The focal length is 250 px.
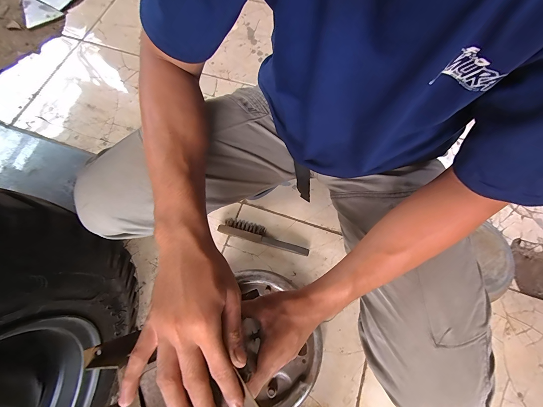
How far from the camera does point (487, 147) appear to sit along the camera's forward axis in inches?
9.32

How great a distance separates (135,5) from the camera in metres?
1.090

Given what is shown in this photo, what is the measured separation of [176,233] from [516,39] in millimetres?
303

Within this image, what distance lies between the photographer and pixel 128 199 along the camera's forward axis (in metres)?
0.305

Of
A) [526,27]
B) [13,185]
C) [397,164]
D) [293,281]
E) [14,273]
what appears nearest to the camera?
[526,27]

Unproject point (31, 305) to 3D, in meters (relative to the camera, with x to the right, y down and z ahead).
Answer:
(-0.260, 0.110, 0.273)

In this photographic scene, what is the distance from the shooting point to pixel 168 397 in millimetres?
206

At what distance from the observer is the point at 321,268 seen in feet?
2.101

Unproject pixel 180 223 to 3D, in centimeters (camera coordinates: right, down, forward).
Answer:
(-8.9, 1.9, 24.5)

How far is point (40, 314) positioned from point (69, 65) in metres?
1.030

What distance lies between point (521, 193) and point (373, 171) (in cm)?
15.7

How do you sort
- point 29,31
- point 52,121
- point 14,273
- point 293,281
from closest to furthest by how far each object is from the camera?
point 14,273 → point 293,281 → point 52,121 → point 29,31

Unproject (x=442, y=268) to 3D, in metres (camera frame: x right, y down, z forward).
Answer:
(0.213, 0.080, 0.314)

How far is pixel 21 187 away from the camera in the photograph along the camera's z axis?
2.360 feet

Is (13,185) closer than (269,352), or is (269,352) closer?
(269,352)

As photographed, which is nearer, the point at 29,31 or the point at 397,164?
the point at 397,164

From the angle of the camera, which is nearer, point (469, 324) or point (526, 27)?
point (526, 27)

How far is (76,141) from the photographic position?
80.2 cm

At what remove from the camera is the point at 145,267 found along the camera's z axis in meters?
0.664

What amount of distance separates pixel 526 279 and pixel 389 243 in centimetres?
61.8

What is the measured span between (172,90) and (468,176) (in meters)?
0.336

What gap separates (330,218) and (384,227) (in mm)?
370

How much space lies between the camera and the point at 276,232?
2.220ft
